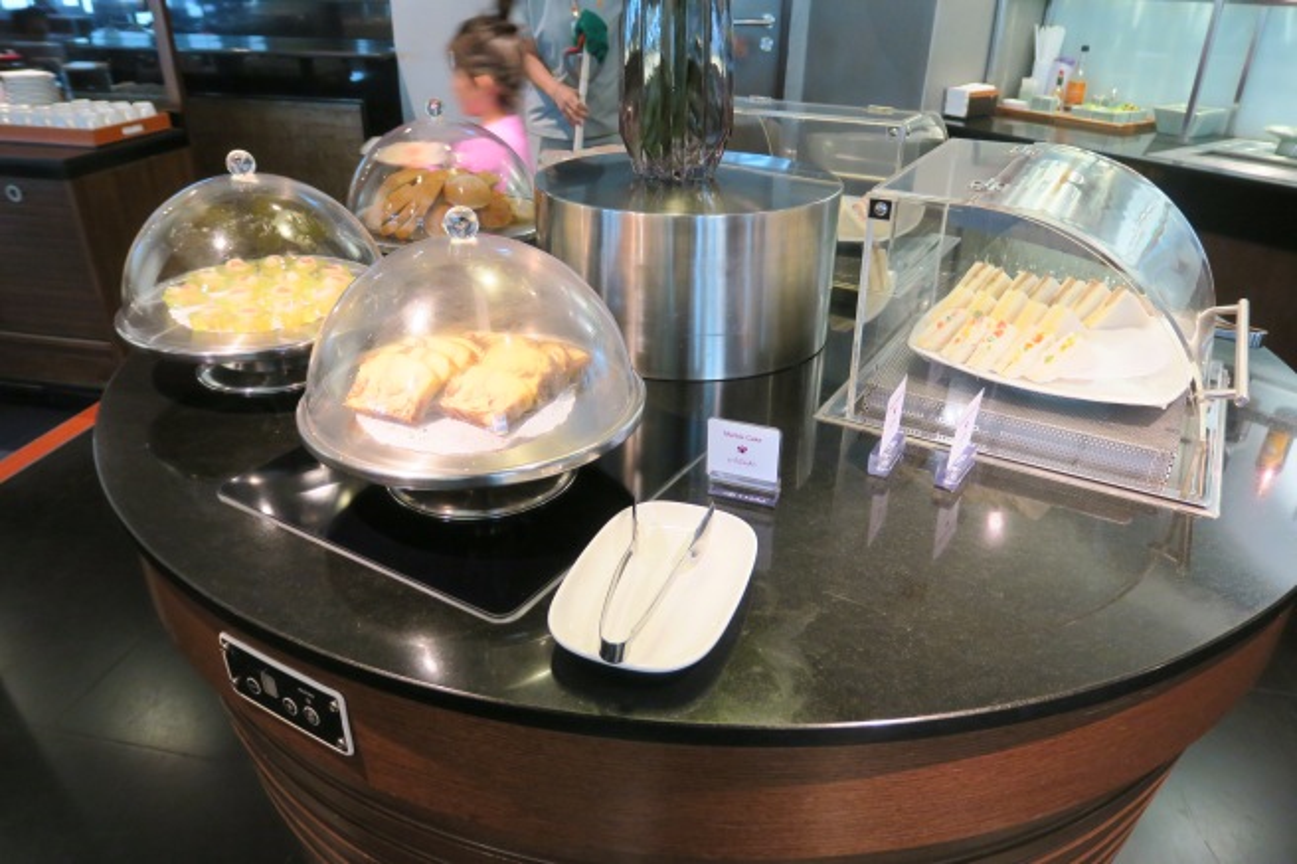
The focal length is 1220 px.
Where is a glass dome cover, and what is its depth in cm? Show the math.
Location: (467, 370)
Edges: (309, 382), (625, 354)
Apparent size = sqrt((625 - 309)^2 + (382 - 354)^2) = 317 px
Actual size: about 32.2 cm
Depth = focal length * actual size / apparent size = 1220 * 32.2 / 317 = 123.9 cm
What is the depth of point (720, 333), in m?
1.539
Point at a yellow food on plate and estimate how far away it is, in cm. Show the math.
Location: (258, 293)
Edges: (165, 305), (360, 271)
Apparent size = sqrt((360 - 165)^2 + (305 - 271)^2) = 198 px
Actual size: about 24.5 cm
Depth = focal length * actual size / apparent size = 1220 * 24.5 / 198 = 151.0 cm
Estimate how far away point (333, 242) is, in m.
1.681
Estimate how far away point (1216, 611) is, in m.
1.125
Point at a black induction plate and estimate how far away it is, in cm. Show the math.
Location: (426, 540)
Edges: (220, 497), (580, 552)
Apparent size = sqrt((580 - 220)^2 + (552 - 497)^2) = 364 px
Actual size: about 36.3 cm
Depth = focal length * actual size / apparent size = 1220 * 36.3 / 364 = 121.7 cm
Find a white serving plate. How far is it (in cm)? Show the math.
Location: (1118, 370)
Edges: (910, 348), (1187, 370)
Apparent size = sqrt((1187 - 910)^2 + (370 - 348)^2) = 278 px
Actual size: about 32.2 cm
Depth = focal length * actual size / apparent size = 1220 * 32.2 / 278 = 141.3 cm
